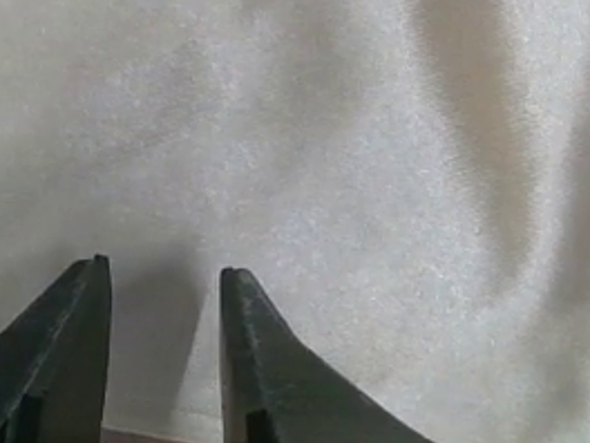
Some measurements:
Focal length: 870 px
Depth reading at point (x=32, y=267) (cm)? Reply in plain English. Looks like 15.9 cm.
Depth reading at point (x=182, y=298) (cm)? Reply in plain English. Looks like 16.9 cm.
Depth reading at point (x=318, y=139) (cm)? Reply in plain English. Looks like 16.6 cm.
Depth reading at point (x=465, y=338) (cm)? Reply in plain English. Looks like 18.7 cm.
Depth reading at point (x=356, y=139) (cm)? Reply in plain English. Looks like 16.8 cm.
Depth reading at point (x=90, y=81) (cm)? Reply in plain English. Looks like 15.2 cm.
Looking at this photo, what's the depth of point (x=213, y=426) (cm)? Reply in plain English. Roughly 17.9 cm from the viewpoint.
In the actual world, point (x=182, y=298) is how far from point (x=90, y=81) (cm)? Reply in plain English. Close to 4.6 cm.
